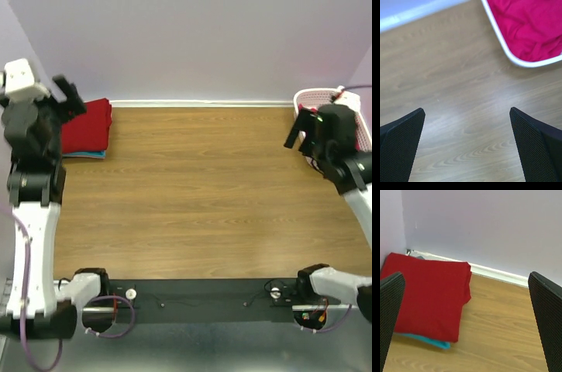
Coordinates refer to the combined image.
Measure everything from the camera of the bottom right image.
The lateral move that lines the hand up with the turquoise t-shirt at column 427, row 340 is 106 mm to the left.
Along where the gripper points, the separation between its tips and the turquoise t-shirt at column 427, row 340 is 83 mm.
